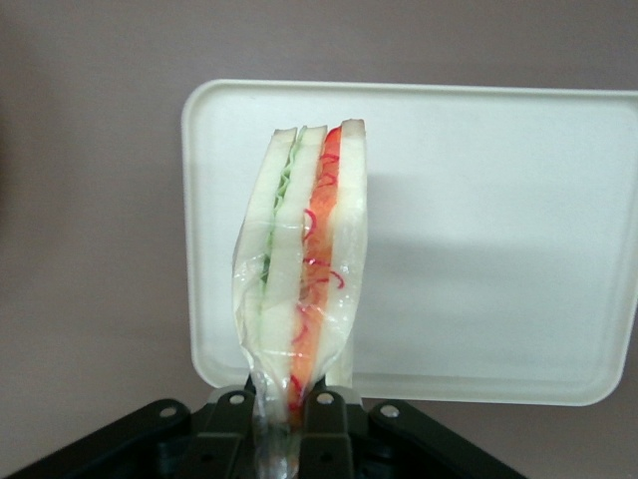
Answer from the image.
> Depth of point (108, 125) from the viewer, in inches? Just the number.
12
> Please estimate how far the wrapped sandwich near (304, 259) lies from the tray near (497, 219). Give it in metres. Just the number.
0.23
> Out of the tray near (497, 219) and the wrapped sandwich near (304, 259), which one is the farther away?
tray
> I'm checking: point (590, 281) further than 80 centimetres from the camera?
No.
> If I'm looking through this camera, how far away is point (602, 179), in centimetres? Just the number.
31
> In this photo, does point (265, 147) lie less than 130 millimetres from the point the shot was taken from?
No.
